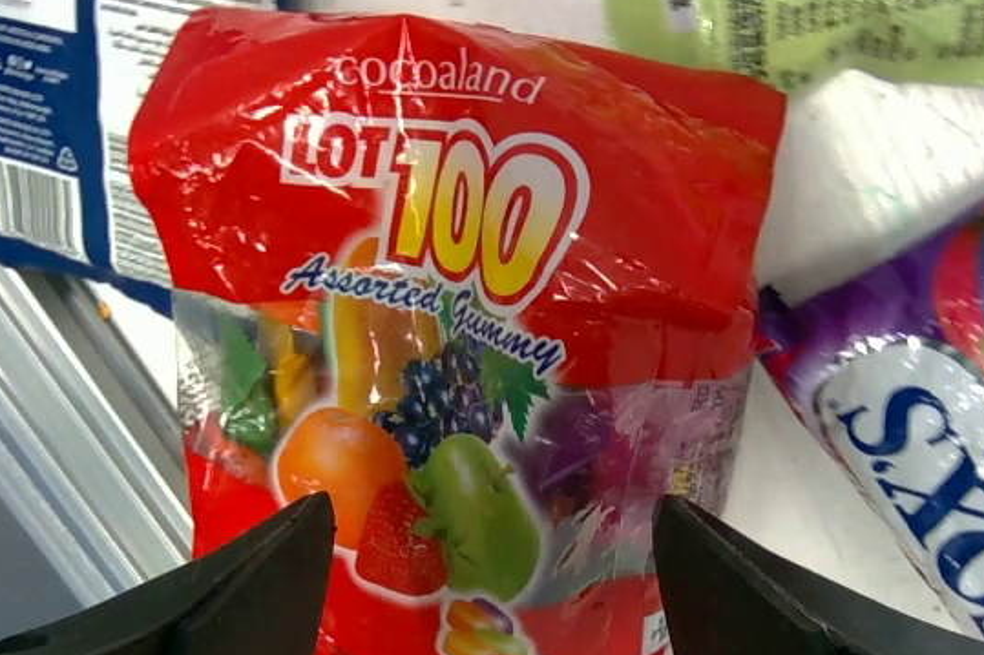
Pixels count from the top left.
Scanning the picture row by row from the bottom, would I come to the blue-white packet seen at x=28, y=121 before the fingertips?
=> No.
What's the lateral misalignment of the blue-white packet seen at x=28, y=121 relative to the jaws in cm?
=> Left 14.4 centimeters.
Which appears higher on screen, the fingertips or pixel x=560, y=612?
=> The fingertips.
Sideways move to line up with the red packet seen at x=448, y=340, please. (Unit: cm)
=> Left 0.9 centimeters.
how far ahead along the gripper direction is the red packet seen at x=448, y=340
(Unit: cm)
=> 2.1 centimeters.
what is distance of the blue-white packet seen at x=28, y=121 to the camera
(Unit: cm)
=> 21.9 centimeters.
